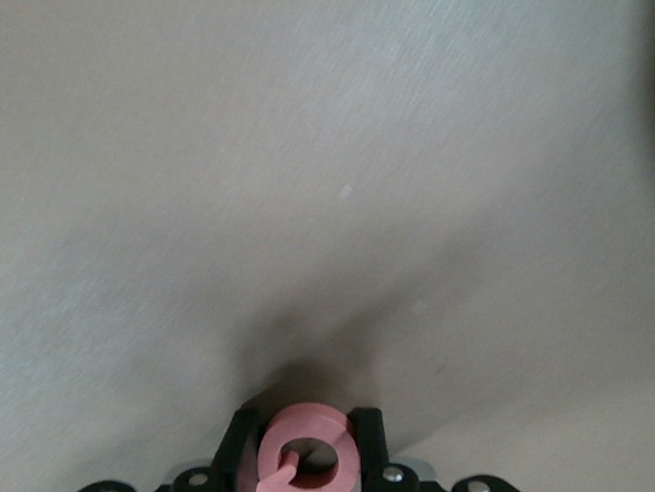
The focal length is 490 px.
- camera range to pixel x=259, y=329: 154 millimeters
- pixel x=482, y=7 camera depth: 140 millimeters
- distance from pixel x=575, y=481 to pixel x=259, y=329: 117 millimeters
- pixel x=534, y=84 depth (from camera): 142 millimeters
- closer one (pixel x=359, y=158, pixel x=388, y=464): pixel x=388, y=464
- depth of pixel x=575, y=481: 160 millimeters
